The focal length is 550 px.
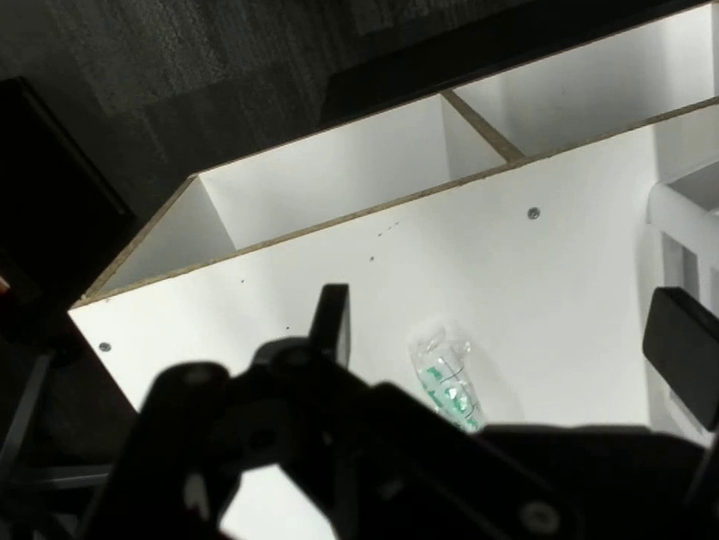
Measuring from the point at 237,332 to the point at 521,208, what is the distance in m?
0.203

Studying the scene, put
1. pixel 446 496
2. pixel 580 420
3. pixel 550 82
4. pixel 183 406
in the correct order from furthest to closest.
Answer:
pixel 550 82 → pixel 580 420 → pixel 183 406 → pixel 446 496

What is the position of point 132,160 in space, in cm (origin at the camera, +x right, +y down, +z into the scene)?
(-45.2, -22.0, 113.5)

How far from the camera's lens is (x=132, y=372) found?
1.272 ft

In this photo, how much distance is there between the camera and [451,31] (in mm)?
1011

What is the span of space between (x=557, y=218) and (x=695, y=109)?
10.1 centimetres

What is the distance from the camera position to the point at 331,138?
0.613 meters

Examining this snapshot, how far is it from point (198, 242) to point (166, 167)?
2.128 ft

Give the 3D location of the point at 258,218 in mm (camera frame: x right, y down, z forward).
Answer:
(-118, -60, 654)

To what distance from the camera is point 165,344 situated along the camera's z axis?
379 millimetres

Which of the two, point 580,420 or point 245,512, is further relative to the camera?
point 245,512

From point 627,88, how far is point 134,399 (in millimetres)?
571

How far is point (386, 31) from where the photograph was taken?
1024 millimetres

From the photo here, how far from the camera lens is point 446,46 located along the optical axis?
34.33 inches

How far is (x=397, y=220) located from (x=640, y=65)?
41.5cm

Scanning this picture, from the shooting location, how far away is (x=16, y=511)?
124.6 cm

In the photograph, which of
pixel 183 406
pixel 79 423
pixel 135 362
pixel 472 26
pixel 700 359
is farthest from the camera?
pixel 79 423

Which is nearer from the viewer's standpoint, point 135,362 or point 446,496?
point 446,496

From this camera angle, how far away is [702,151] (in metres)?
0.323

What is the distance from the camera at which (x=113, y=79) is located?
106.9cm

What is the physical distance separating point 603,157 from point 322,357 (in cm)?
27.4

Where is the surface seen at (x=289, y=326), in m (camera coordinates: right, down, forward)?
(-0.047, 0.038, 0.374)

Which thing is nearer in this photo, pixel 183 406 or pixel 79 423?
pixel 183 406
